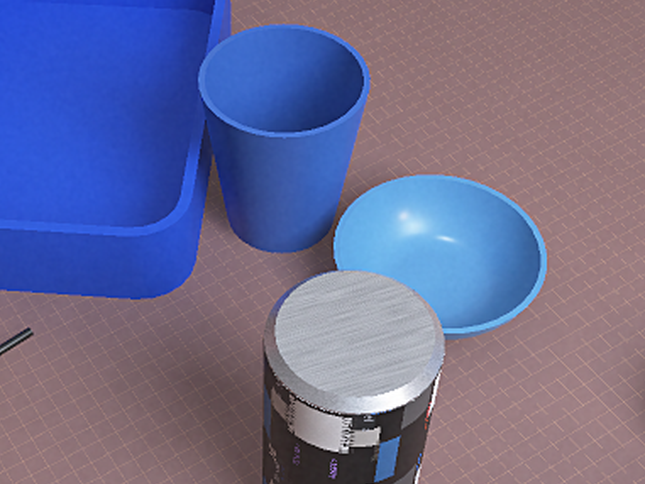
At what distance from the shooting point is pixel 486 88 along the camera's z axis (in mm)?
707

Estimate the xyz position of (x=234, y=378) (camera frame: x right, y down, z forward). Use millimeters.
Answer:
(-42, 65, 561)

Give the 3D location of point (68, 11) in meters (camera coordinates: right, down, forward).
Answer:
(-0.160, -0.145, 0.739)

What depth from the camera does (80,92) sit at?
27.10 inches

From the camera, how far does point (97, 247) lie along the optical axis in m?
0.56

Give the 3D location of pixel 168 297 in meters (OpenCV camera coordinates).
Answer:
(-0.078, 0.028, 0.592)

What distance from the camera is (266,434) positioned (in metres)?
0.46

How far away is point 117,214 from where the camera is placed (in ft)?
2.05

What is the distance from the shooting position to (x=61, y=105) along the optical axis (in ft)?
2.23

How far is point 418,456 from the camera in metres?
0.46

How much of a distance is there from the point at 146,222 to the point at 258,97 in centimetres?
8.8

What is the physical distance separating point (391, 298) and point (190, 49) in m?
0.33

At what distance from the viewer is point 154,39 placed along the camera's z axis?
2.371ft

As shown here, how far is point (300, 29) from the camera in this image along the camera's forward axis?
1.934ft
